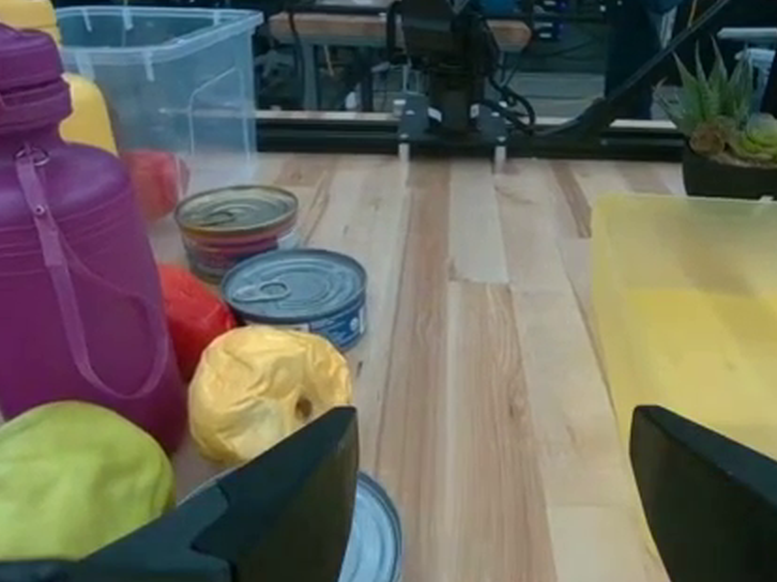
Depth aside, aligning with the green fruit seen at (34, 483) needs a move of 0.133 m left and 0.052 m down.
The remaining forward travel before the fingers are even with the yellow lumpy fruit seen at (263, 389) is 0.120 m.
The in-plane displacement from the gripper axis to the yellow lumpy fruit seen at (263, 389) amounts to 0.085 m left and 0.055 m down.
